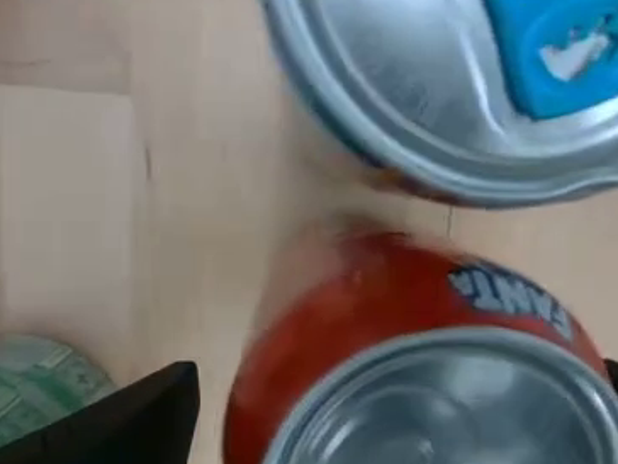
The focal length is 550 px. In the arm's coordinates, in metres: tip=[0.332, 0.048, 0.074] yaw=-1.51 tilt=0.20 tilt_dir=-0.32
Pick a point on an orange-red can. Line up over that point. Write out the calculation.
Orange-red can: pixel (435, 435)
Spot straight below the gripper: (400, 378)
Error right in the picture ≈ -0.003 m
Error up in the picture ≈ 0.006 m (as if seen from straight overhead; perspective puts the point's pixel below the landing spot)
Picture right, in the arm's axes = (cos(yaw), sin(yaw)) = (cos(-1.51), sin(-1.51)) = (0.061, -0.998)
Picture up, in the arm's axes = (-sin(yaw), cos(yaw)) = (0.998, 0.061)
Move = error right · picture right + error up · picture up = -0.003 · (0.061, -0.998) + 0.006 · (0.998, 0.061) = (0.006, 0.003) m
New position = tip + move = (0.332, 0.048) + (0.006, 0.003) = (0.338, 0.051) m
Distance to move = √(0.006² + 0.003²) = 0.007 m
Lined up to begin with (within 0.02 m)? 0.007 < 0.02, so yes
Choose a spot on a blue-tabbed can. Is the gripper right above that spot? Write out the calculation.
Blue-tabbed can: pixel (537, 79)
Spot straight below the gripper: (400, 378)
Error right in the picture ≈ 0.011 m
Error up in the picture ≈ 0.051 m
Picture right, in the arm's axes = (cos(yaw), sin(yaw)) = (cos(-1.51), sin(-1.51)) = (0.061, -0.998)
Picture up, in the arm's axes = (-sin(yaw), cos(yaw)) = (0.998, 0.061)
Move = error right · picture right + error up · picture up = 0.011 · (0.061, -0.998) + 0.051 · (0.998, 0.061) = (0.052, -0.008) m
New position = tip + move = (0.332, 0.048) + (0.052, -0.008) = (0.384, 0.040) m
Distance to move = √(0.052² + (-0.008)²) = 0.053 m
Lined up (within 0.02 m)? 0.053 ≥ 0.02, so no
